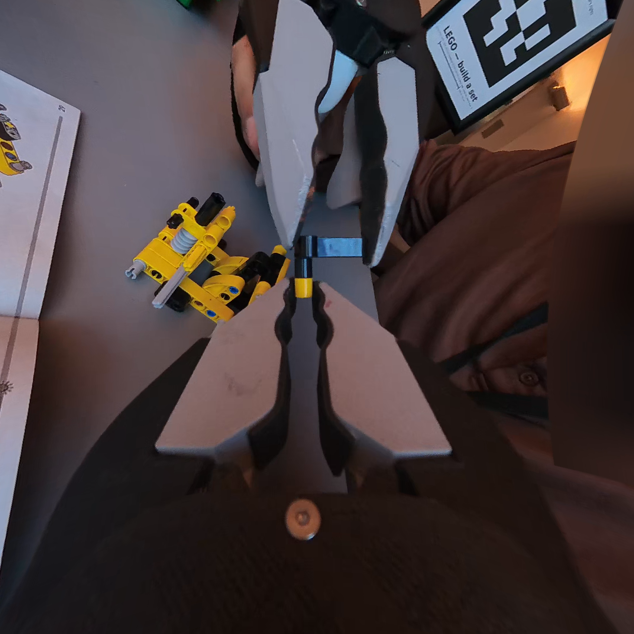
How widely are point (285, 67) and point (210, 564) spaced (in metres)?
0.146

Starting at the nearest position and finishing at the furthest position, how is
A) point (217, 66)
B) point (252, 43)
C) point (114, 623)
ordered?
1. point (114, 623)
2. point (252, 43)
3. point (217, 66)

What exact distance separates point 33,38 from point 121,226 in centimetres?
11.2

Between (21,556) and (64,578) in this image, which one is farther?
(21,556)

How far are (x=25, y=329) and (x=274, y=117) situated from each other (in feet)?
0.363

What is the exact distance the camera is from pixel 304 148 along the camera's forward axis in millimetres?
109

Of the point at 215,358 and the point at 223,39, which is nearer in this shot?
the point at 215,358

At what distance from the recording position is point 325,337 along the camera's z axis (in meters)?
0.103

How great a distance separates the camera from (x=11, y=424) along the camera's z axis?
0.074m

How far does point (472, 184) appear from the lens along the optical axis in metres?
0.343

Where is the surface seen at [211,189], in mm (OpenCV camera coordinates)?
(-72, -87, 198)

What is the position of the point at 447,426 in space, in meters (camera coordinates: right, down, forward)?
(0.030, 0.025, 0.071)

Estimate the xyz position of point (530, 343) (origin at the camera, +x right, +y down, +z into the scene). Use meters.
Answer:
(0.166, 0.020, 0.240)

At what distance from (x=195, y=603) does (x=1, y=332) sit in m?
0.097

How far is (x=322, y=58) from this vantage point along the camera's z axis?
11.9 centimetres

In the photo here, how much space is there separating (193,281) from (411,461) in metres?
0.120

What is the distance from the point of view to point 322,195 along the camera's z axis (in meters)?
0.317

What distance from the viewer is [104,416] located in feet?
0.360

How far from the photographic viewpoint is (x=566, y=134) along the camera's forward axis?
401.5 cm

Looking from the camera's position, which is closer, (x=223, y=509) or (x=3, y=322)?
(x=223, y=509)

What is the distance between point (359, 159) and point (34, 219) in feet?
0.473

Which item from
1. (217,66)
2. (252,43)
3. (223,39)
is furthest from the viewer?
(223,39)

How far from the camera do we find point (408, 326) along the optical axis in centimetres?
31.8
